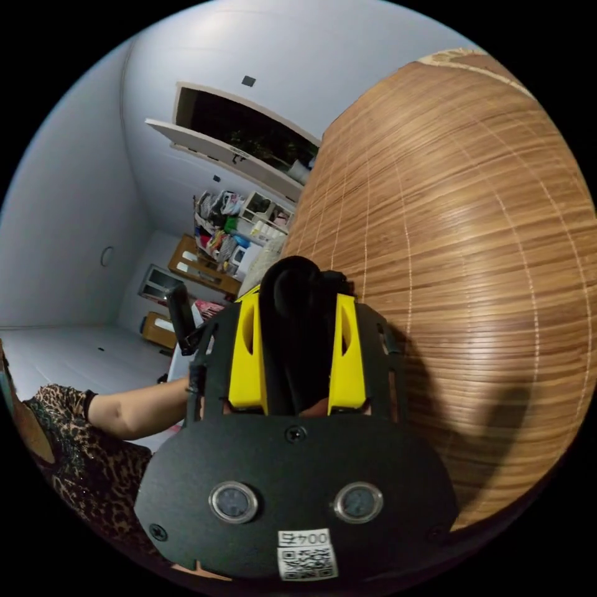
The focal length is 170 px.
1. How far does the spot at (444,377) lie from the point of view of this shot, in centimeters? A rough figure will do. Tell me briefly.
The spot at (444,377) sits 12 cm from the camera.
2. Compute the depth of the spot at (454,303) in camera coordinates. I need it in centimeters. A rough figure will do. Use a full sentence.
In this image, the depth of the spot at (454,303) is roughly 13 cm.
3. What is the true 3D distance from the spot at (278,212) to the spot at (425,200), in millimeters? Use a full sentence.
In the real scene, the spot at (278,212) and the spot at (425,200) are separated by 3015 mm, point to point.
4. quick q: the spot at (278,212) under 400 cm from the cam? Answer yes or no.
Yes
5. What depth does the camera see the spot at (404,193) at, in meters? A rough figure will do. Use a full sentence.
The range from the camera to the spot at (404,193) is 0.22 m.
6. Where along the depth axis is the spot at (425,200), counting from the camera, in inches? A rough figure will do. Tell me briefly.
The spot at (425,200) sits 7 in from the camera.
